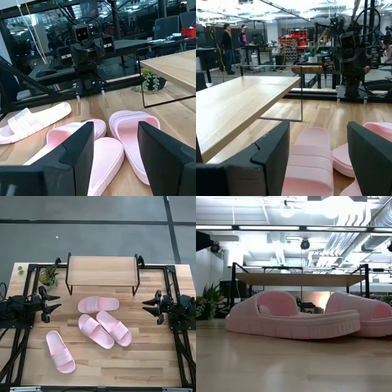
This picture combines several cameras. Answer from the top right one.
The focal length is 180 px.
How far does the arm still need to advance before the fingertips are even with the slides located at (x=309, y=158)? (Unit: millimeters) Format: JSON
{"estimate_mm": 163}
